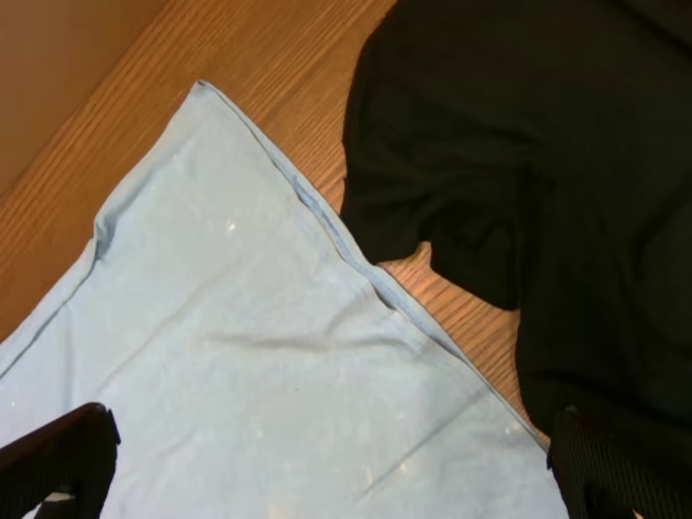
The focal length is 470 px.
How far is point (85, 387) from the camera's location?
0.45 m

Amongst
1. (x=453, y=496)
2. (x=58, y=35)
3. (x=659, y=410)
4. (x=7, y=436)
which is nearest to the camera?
(x=659, y=410)

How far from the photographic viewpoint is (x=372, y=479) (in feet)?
1.25

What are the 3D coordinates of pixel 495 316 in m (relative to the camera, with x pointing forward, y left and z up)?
(0.372, -0.117, -0.045)

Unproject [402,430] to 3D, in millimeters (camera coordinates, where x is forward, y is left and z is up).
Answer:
(379, -46, -138)

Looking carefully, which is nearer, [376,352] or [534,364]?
[534,364]

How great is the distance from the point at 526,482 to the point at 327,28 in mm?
414

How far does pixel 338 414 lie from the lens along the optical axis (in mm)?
391

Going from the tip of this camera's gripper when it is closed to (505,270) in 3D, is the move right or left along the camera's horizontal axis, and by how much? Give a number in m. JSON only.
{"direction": "right", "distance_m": 0.124}

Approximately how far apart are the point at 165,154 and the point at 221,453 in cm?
28.1

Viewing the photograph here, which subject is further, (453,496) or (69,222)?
(69,222)

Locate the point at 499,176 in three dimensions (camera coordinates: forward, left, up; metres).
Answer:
(0.355, -0.115, 0.062)

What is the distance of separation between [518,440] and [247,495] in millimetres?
231

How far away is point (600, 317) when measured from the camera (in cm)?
33.2

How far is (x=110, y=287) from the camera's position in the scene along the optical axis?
44.9 cm

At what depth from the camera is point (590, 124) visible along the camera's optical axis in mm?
356

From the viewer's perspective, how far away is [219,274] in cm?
42.4

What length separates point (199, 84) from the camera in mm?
439

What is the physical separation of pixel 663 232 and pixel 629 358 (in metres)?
0.09

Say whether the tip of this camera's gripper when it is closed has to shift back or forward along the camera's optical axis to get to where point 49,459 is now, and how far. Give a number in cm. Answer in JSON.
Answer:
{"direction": "back", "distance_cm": 2.3}

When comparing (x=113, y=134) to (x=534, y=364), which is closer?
(x=534, y=364)

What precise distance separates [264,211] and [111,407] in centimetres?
23.9

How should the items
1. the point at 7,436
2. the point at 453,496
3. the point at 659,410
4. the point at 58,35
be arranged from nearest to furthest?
the point at 659,410
the point at 453,496
the point at 58,35
the point at 7,436

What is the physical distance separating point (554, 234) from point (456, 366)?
0.413ft

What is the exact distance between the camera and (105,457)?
91 mm

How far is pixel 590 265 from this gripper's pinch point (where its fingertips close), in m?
0.29

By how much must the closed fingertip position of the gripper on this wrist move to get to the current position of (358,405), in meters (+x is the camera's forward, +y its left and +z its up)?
(0.293, -0.013, -0.087)
